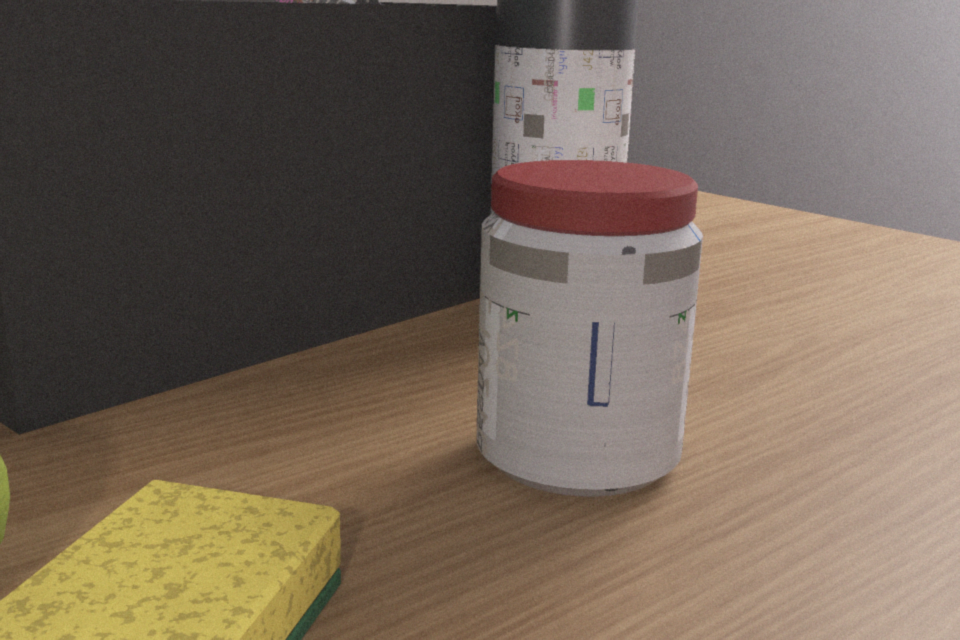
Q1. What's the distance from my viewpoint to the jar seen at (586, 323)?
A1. about 34.1 cm

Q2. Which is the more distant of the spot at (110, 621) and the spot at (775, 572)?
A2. the spot at (775, 572)

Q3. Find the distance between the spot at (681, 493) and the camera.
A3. about 37.2 cm

